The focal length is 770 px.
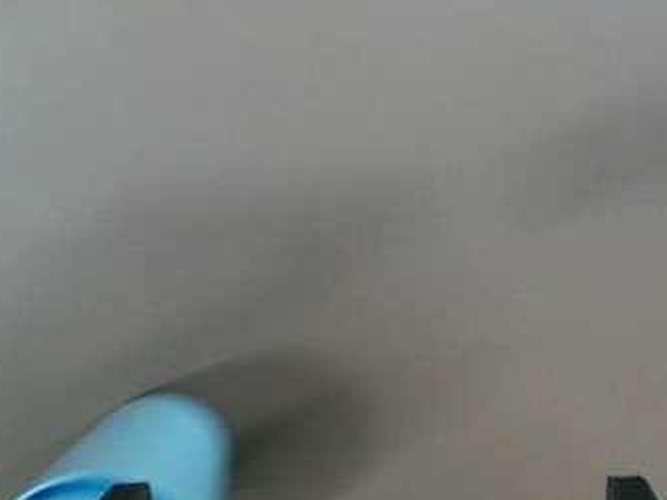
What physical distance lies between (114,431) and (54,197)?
0.103 m

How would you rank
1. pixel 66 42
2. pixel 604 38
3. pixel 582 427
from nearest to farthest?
pixel 604 38 → pixel 66 42 → pixel 582 427

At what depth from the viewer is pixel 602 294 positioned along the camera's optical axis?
33.5 cm

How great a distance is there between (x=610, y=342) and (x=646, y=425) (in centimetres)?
4.7

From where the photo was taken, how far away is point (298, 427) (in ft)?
1.194

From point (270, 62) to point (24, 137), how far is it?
0.110 metres

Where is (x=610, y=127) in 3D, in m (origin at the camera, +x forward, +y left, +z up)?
(0.314, -0.118, 0.052)

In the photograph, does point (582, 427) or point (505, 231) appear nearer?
point (505, 231)

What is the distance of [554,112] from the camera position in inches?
12.38

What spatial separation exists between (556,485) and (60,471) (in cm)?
21.8

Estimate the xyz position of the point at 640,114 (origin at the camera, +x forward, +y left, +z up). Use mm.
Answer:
(310, -130, 58)

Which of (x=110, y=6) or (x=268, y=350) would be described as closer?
(x=110, y=6)

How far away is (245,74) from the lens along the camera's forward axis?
12.77 inches

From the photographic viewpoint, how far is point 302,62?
321 mm

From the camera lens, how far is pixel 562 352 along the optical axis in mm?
344

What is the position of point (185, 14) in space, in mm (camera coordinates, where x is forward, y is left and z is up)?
(320, 60, 97)

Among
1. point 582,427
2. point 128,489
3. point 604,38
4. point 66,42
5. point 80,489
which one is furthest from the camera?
point 582,427

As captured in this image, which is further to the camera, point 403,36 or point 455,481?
point 455,481

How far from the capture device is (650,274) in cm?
33.0

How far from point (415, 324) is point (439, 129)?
3.49 inches

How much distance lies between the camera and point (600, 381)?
34.6 centimetres

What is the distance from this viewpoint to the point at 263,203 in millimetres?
339

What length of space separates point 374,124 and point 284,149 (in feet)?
0.130
